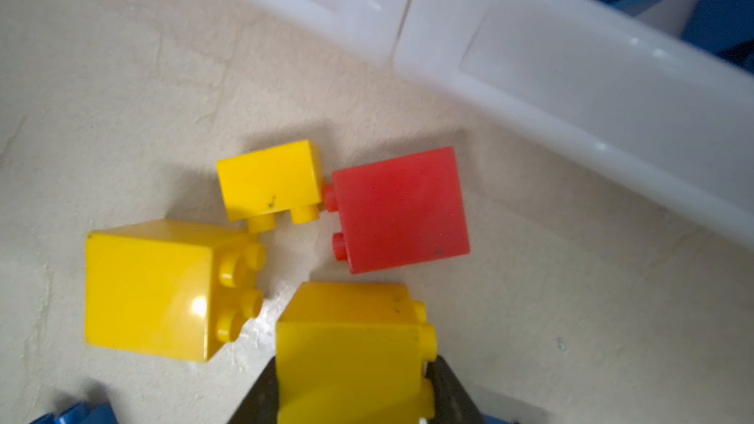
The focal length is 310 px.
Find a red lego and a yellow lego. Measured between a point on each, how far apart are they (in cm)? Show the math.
Red lego: at (400, 210), depth ≈ 9.5 cm
Yellow lego: at (351, 349), depth ≈ 7.9 cm
Gap in the image plane ≈ 3.7 cm
Depth gap = 9.5 - 7.9 = 1.6 cm
Total distance = √(gap in the image plane² + depth gap²) = √(3.7² + 1.6²) = 4.0 cm
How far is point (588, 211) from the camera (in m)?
0.104
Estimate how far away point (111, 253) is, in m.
0.087
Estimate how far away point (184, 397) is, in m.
0.123
